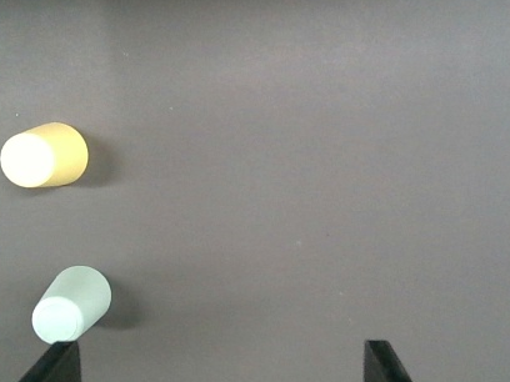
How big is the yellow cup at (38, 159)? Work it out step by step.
Physical size ≈ 9.9 cm
Opposite edges: (3, 172), (85, 144)
Size in the image = sqrt((85 - 3)^2 + (172 - 144)^2) = 87 px
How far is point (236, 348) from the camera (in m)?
0.621
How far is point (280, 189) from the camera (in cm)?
59.2
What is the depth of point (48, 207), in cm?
58.9
